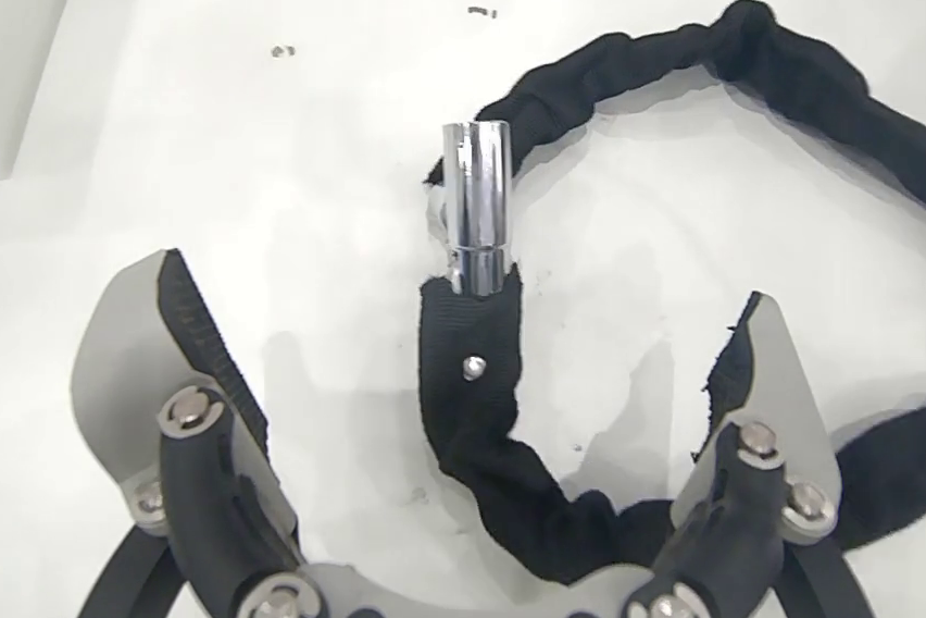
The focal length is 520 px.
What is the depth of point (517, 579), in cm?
14.4
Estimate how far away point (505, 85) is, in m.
0.20
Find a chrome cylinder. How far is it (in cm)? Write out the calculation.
Location: (476, 147)
Edge pixels: (476, 122), (480, 296)
Apparent size = √((480 - 476)² + (296 - 122)²) = 174 px
True size ≈ 4.6 cm
Depth = focal length × true size / apparent size = 520 × 4.6 / 174 = 13.7 cm
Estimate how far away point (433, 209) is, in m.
0.18
